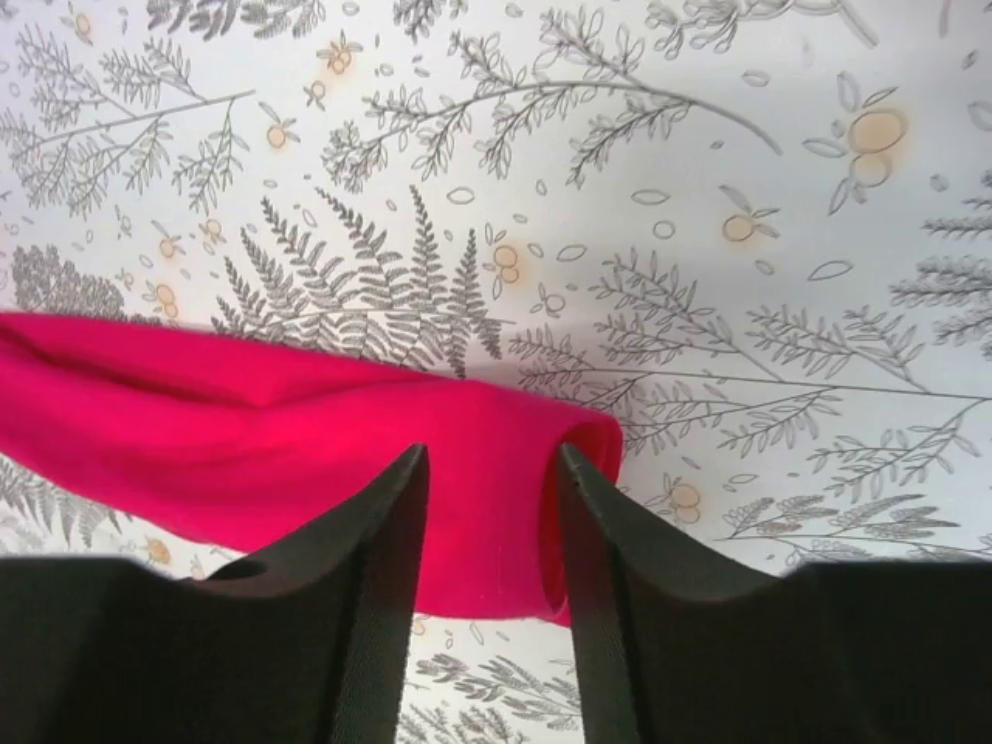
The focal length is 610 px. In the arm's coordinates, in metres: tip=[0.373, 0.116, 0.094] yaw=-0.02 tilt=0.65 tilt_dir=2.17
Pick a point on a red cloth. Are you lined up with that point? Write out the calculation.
Red cloth: pixel (225, 440)
Going straight down, the gripper lands at: (585, 358)
Gap right in the image ≈ -0.156 m
Gap up in the image ≈ -0.052 m
Image right, in the arm's axes = (cos(yaw), sin(yaw)) = (cos(-0.02), sin(-0.02)) = (1.000, -0.020)
Image up, in the arm's axes = (-sin(yaw), cos(yaw)) = (0.020, 1.000)
Move = gap right · image right + gap up · image up = -0.156 · (1.000, -0.020) + (-0.052) · (0.020, 1.000) = (-0.157, -0.049) m
New position = tip + move = (0.373, 0.116) + (-0.157, -0.049) = (0.216, 0.067) m
Distance to move = √((-0.157)² + (-0.049)²) = 0.164 m
Lined up (within 0.02 m)? 0.164 ≥ 0.02, so no
